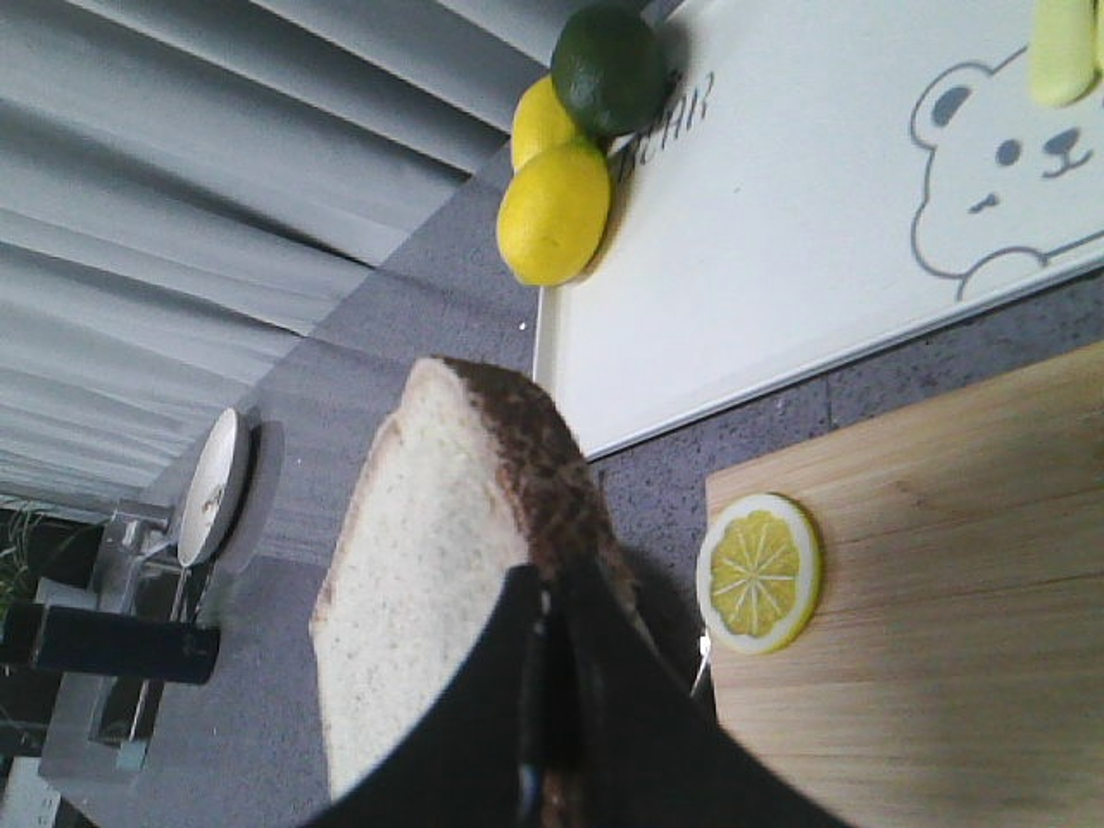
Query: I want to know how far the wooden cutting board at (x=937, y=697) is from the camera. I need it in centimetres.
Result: It's roughly 24.8 centimetres from the lens.
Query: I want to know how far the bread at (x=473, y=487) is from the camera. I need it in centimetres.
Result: It's roughly 14.8 centimetres from the lens.
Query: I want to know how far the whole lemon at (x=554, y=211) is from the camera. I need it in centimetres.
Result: It's roughly 48.0 centimetres from the lens.
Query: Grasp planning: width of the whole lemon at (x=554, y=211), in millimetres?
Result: The whole lemon at (x=554, y=211): about 61 millimetres.
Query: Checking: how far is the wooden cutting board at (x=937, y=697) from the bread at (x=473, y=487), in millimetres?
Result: ~176 millimetres
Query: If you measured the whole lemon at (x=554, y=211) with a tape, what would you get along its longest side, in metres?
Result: Roughly 0.089 metres at its longest.
